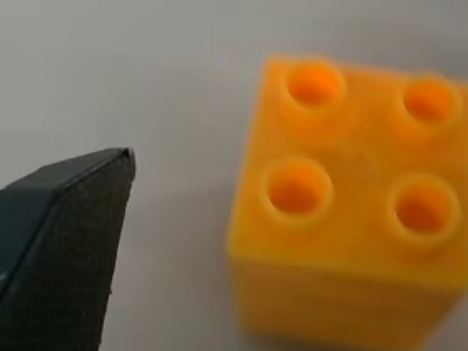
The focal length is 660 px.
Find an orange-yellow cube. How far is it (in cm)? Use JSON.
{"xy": [355, 204], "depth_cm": 9.0}
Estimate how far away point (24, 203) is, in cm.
7.2
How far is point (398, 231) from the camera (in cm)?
8.7
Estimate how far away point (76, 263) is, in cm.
7.8
